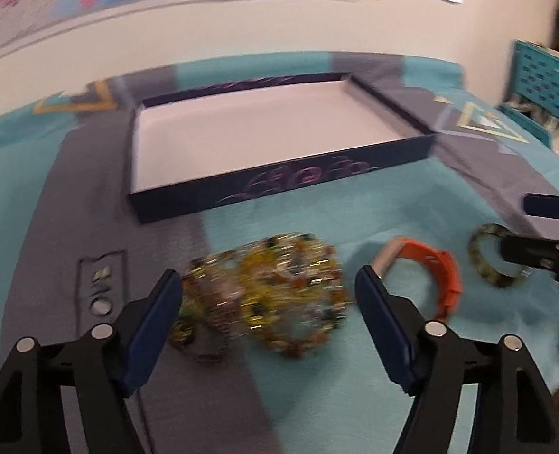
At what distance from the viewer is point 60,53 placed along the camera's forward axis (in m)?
0.278

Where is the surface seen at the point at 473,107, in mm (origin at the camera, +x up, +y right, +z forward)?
(201, 351, 403)

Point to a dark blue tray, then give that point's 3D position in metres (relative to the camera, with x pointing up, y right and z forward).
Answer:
(266, 189), at (0.029, -0.010, 0.229)

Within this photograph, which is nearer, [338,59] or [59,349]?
[59,349]

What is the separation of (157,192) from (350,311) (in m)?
0.151

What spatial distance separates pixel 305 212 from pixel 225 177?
0.066 m

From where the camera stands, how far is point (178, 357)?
0.142m

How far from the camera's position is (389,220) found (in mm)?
219

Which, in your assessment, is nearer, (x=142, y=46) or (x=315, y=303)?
(x=315, y=303)

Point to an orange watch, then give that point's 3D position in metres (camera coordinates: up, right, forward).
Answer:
[432,270], at (-0.032, 0.106, 0.182)

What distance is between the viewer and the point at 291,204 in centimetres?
22.8

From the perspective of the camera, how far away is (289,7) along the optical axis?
358 mm

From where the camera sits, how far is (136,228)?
20.3 centimetres

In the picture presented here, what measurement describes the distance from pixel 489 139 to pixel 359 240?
0.982 feet

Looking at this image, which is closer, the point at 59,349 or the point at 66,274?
the point at 59,349

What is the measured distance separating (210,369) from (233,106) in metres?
0.303

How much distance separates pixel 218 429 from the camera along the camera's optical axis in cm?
11.6

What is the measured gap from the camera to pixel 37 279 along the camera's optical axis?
0.518 ft

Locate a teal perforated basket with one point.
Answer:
[546, 80]

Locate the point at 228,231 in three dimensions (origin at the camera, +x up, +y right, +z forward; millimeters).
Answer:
(-4, -36, 207)
